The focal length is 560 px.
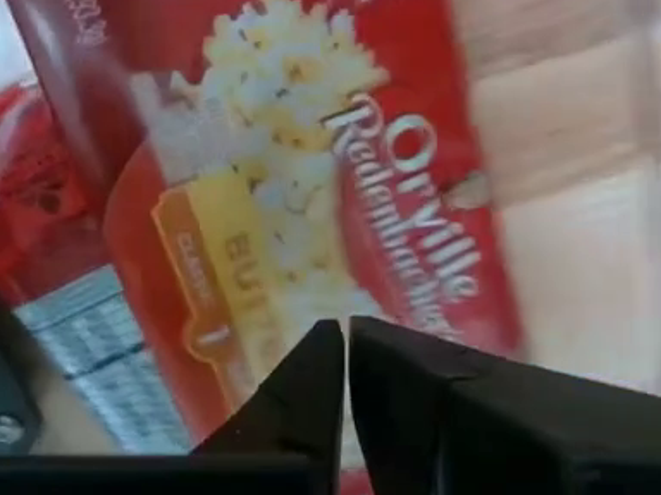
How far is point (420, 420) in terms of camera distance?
0.207ft

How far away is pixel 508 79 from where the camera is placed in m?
0.176

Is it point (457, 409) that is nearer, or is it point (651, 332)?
point (457, 409)

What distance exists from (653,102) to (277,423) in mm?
177

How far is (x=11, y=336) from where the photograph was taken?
16.8 centimetres

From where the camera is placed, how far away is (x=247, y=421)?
0.065 m

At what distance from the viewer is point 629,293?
20.7 centimetres

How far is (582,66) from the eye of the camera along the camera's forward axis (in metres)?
0.178

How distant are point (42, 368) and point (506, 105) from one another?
0.561 feet

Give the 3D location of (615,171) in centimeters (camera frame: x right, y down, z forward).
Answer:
(9.4, -2.5, 19.1)

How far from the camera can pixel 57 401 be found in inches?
7.05

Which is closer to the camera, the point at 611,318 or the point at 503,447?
the point at 503,447

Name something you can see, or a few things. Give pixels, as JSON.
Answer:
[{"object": "popcorn bag", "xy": [303, 193]}]

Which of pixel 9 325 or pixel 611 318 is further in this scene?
pixel 611 318

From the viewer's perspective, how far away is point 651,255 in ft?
0.666

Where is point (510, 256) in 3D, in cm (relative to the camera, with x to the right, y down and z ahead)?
(6.1, 0.3, 19.5)

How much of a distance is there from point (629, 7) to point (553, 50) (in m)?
0.026

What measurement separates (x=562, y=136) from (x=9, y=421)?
0.197m
